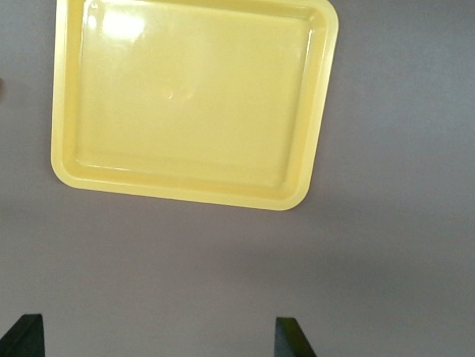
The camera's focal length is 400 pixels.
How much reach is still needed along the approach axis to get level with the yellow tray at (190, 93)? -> Roughly 36.3 centimetres ahead of the tips.
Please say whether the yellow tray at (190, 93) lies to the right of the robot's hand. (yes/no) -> Yes.
